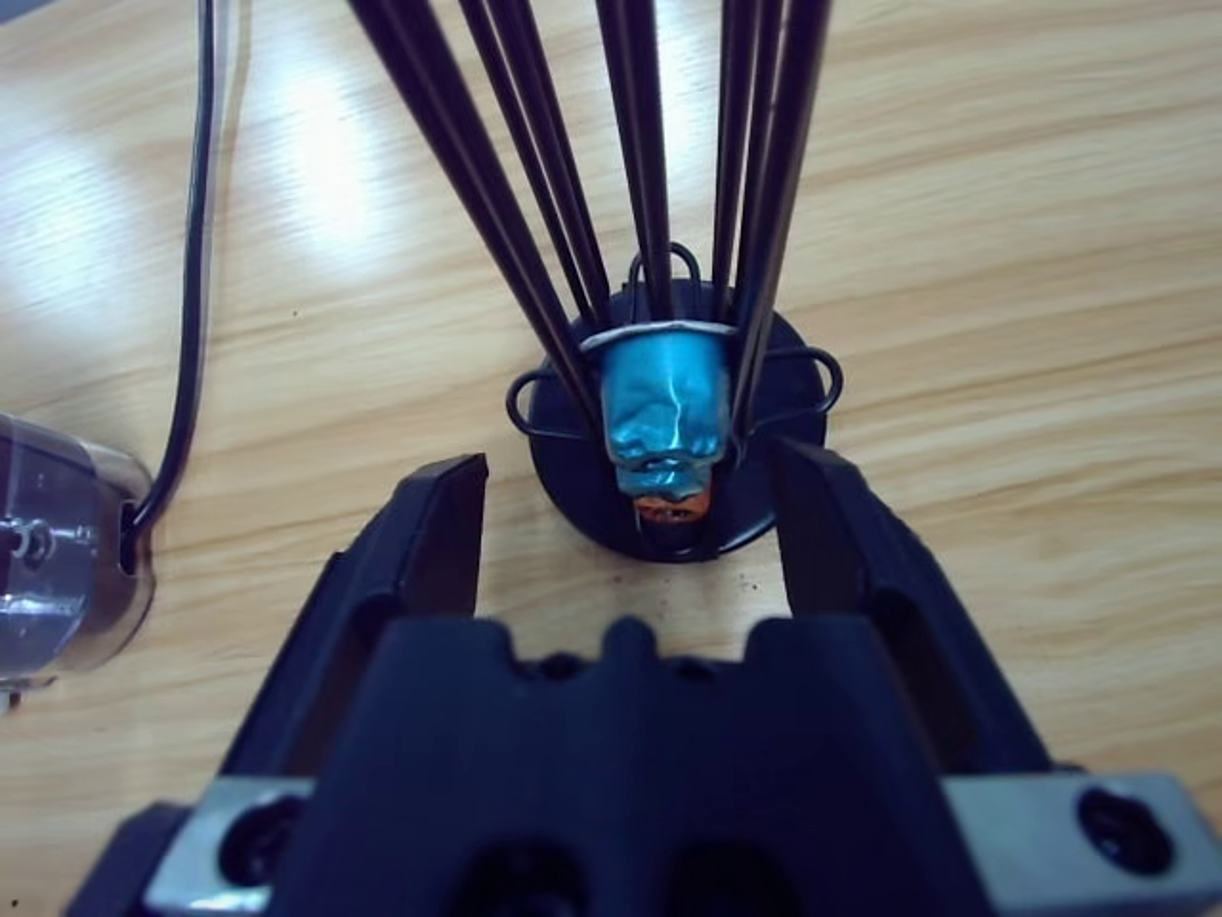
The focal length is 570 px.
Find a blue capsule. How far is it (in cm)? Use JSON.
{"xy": [667, 409], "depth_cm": 11.2}
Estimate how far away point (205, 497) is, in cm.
23.4
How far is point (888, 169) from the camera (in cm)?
23.2
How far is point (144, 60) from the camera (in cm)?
30.1
